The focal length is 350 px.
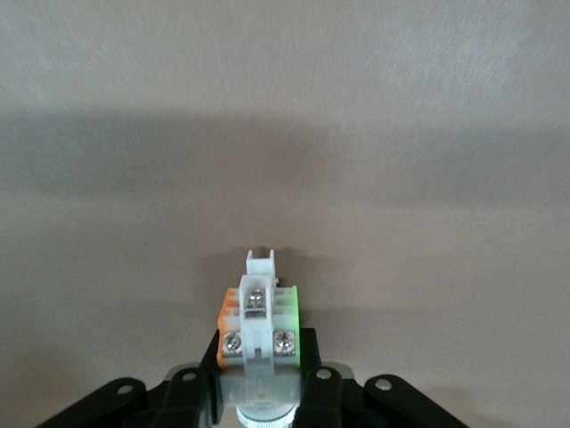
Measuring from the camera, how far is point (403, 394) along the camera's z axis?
0.341ft

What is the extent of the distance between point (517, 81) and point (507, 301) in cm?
9.7

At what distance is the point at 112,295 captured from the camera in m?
0.156

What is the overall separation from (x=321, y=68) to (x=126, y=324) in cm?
14.1

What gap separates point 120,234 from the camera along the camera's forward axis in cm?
14.6

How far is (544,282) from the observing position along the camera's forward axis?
0.513 feet

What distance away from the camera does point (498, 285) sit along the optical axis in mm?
157

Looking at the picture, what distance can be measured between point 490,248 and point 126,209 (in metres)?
0.157

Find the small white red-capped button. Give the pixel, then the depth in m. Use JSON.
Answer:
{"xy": [257, 319], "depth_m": 0.123}

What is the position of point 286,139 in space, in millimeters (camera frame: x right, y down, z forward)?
(-1, -30, 134)

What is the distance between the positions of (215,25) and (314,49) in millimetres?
36

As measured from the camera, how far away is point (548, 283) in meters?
0.156

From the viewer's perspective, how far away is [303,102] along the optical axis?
0.130 m

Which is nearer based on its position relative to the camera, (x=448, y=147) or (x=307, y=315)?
(x=448, y=147)

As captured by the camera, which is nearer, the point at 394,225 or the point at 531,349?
the point at 394,225

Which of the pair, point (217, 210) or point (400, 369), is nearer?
point (217, 210)

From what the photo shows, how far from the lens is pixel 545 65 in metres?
0.126

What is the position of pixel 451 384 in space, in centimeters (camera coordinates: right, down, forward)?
(8.4, 8.6, 17.6)
